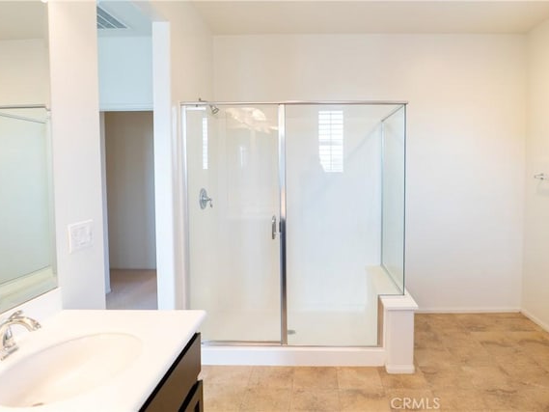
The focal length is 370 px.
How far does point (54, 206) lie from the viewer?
141 cm

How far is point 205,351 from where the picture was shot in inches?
104

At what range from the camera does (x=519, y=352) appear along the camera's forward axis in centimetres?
278

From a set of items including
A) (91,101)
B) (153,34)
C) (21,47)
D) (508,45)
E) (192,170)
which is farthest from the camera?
(508,45)

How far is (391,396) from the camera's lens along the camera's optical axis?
2248 millimetres

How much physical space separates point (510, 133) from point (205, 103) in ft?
9.23

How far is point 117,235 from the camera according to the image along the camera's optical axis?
5.23m

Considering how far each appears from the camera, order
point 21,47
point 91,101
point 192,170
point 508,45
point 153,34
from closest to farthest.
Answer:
point 21,47, point 91,101, point 153,34, point 192,170, point 508,45

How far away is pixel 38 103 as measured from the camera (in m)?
1.33

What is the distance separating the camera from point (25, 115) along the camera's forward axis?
4.21 ft

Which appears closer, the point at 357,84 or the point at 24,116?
the point at 24,116

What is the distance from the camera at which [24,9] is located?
1294 millimetres

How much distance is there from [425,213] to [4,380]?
3.36 metres

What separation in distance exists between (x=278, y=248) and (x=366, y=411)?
66.0 inches

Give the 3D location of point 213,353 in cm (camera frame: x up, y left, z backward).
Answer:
(-104, 43, -265)

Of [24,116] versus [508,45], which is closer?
[24,116]

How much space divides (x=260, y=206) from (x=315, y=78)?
1.32 m

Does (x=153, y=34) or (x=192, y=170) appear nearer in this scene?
(x=153, y=34)

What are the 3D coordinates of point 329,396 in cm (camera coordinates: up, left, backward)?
(-115, -33, -226)

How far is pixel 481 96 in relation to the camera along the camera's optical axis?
11.3 ft

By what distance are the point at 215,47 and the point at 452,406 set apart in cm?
339

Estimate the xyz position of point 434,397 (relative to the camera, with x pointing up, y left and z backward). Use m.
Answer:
(-1.15, -0.96, -2.24)

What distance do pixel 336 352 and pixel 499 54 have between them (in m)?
3.03
